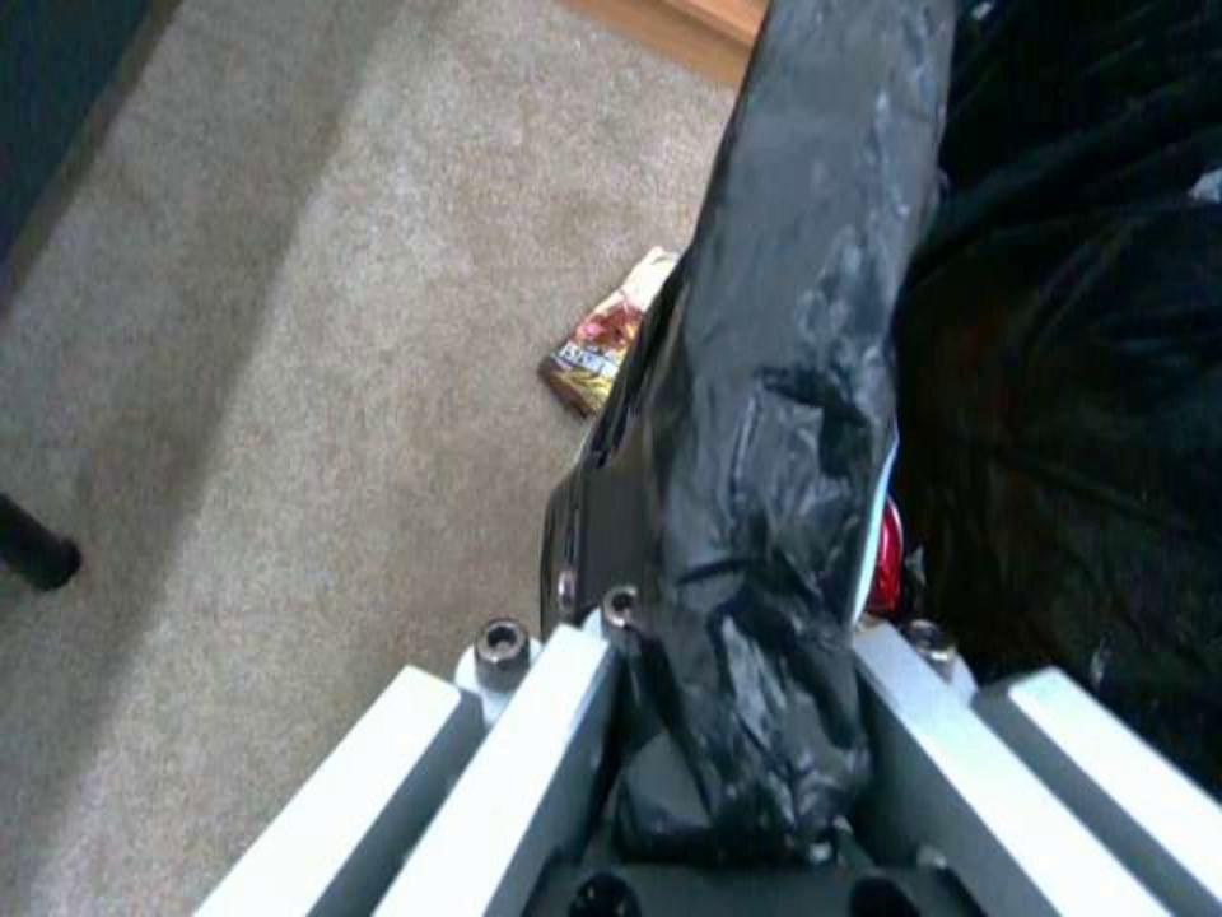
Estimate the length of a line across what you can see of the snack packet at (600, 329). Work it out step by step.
Real size ≈ 14.0 cm
Opposite edges: (565, 401), (633, 266)
Size in the image = √((633 - 565)² + (401 - 266)²) = 151 px
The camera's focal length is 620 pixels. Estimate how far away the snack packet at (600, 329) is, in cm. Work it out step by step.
Distance from the camera = focal length · real size / size in the image = 620 · 14.0 / 151 = 57.5 cm
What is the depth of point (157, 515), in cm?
44.5
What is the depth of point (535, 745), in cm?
7.3
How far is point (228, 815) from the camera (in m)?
0.406
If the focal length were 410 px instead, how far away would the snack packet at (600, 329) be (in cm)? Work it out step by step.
Distance from the camera = focal length · real size / size in the image = 410 · 14.0 / 151 = 38.0 cm
